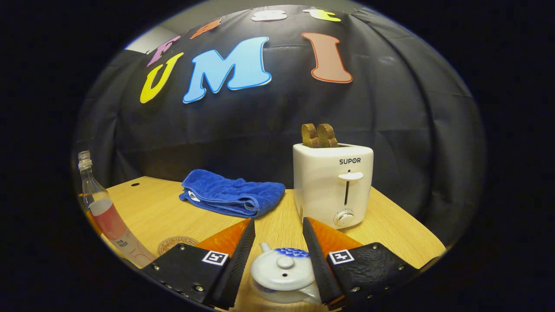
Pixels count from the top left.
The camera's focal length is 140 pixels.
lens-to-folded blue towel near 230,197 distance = 31 cm
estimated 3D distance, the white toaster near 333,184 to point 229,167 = 36 cm
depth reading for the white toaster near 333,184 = 18 cm
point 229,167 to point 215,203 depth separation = 14 cm
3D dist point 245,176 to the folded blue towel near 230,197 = 14 cm
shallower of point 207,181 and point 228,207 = Point 228,207
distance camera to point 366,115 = 38 cm
